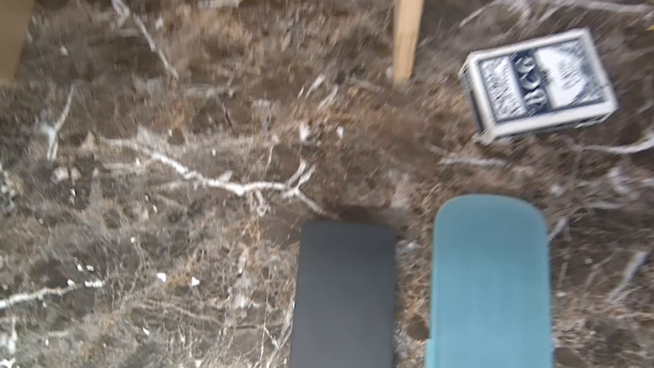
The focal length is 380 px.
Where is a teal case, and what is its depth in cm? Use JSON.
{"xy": [489, 345], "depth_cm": 25.0}
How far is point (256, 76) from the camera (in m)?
0.339
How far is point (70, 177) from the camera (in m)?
0.339
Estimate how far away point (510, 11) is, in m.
0.321
